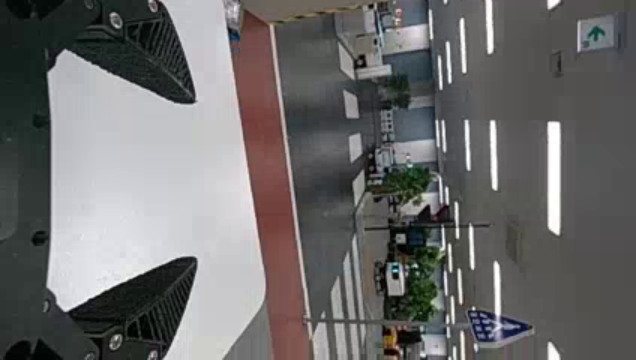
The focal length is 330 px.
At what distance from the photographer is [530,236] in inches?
177.41

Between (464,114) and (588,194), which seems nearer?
(588,194)

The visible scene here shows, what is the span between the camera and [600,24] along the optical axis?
239.5 centimetres

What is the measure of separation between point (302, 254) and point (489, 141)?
4672mm

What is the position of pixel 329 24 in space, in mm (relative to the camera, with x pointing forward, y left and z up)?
(5754, -112, 2730)

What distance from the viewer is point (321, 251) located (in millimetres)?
4185

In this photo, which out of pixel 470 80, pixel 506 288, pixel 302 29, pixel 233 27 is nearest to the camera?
pixel 233 27

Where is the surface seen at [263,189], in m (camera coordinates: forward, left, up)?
(2.773, 0.507, -0.094)

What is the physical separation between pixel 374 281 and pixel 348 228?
9.675ft

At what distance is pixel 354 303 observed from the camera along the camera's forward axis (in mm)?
5862

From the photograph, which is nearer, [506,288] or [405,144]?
[506,288]

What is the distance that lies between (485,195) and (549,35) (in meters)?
4.035

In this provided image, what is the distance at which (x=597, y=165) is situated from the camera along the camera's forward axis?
2797mm

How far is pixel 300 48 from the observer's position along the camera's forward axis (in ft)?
12.969

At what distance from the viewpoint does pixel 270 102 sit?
299.3cm

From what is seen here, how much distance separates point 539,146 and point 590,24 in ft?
6.171

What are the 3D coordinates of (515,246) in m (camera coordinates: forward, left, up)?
(5.111, -3.039, -1.077)

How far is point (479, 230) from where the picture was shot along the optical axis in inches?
302.18

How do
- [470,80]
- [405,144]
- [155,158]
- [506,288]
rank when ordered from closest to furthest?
[155,158], [506,288], [470,80], [405,144]

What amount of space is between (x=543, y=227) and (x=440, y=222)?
2.446 meters

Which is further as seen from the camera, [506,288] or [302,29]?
[506,288]

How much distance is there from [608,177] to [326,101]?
3505 millimetres

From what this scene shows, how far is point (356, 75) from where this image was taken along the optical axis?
877.4 cm
